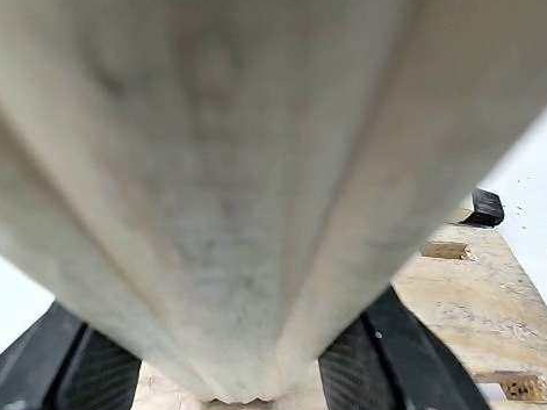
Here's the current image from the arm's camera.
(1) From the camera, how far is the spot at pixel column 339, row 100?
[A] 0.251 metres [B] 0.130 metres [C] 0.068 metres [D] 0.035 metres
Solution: [D]
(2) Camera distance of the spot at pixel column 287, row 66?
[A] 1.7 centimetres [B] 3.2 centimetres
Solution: [B]
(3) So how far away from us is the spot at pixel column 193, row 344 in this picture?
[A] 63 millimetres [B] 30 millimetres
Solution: [A]
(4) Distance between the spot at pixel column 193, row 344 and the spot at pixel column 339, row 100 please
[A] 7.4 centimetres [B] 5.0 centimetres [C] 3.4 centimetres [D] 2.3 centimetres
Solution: [B]
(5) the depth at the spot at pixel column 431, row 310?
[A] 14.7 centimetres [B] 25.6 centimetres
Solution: [A]
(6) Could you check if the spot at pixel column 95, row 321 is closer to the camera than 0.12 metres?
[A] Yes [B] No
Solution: [A]
